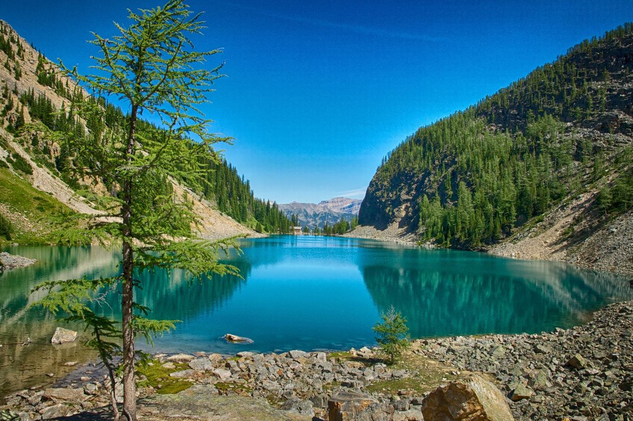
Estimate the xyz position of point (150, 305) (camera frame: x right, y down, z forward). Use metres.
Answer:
(-14.90, 8.59, 31.80)

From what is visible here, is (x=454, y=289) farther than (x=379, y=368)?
Yes

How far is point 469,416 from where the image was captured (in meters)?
8.75

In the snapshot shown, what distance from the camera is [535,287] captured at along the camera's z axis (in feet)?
149

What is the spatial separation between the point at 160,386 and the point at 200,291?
26273 mm

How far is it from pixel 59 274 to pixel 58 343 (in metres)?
26.7

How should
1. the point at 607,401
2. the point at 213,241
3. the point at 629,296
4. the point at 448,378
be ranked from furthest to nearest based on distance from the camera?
the point at 629,296, the point at 448,378, the point at 607,401, the point at 213,241

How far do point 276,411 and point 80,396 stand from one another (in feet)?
24.1

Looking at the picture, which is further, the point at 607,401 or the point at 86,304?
the point at 86,304

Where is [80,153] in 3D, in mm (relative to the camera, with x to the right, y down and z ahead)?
(-5235, -1265, 7865)

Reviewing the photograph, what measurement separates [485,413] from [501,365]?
1031 centimetres

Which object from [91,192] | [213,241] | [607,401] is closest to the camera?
[91,192]

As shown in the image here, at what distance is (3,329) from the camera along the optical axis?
21.3 meters

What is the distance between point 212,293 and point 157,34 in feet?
111

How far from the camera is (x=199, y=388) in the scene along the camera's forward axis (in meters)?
13.8

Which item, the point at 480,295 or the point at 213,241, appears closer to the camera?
the point at 213,241

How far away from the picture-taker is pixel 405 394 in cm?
1405

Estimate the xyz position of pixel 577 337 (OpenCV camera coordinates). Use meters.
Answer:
(16.12, 7.92, 22.59)

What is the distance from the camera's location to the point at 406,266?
67.3 m

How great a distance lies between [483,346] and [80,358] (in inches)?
852

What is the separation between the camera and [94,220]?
27.1 ft

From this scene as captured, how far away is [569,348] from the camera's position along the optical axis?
20.0 metres

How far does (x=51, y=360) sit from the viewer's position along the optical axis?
16742 millimetres
